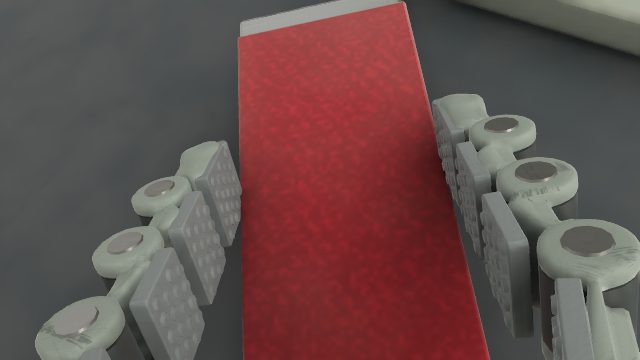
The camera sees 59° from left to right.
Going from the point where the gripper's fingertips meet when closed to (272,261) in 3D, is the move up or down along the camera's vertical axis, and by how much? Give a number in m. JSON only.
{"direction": "down", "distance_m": 0.022}

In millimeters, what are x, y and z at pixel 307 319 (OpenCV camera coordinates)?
(-3, 36, 146)

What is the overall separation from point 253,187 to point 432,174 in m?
0.053

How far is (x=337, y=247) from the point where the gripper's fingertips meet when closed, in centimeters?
1.9

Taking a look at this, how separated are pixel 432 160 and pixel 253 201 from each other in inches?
2.12

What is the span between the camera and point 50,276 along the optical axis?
216 mm

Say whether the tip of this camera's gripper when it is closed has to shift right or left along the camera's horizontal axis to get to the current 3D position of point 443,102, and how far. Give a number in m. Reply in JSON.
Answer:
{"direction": "right", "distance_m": 0.029}

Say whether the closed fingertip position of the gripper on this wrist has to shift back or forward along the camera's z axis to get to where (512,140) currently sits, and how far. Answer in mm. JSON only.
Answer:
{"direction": "back", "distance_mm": 25}

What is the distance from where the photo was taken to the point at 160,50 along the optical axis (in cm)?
26.5

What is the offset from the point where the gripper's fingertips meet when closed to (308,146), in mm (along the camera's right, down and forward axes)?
(-7, -11, 23)

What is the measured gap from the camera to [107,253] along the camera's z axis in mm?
118

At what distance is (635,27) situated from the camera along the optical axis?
20.0cm

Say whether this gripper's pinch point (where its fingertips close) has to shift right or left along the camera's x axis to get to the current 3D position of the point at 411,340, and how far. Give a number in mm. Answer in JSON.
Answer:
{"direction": "right", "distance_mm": 19}

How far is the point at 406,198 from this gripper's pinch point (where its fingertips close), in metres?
0.022

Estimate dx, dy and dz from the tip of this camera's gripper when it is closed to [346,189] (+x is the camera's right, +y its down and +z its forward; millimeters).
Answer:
(4, 2, 13)

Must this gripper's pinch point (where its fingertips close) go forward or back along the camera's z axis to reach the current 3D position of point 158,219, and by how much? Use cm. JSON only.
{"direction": "back", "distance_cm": 1.9}

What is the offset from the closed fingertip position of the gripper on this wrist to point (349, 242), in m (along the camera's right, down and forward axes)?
(0.004, 0.017, 0.005)

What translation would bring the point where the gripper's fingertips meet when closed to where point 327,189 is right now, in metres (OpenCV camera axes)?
(-0.002, 0.002, 0.014)

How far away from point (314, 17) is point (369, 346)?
11.7cm

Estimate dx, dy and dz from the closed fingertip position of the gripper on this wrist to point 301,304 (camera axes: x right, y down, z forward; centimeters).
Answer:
(-0.9, 3.2, -0.1)
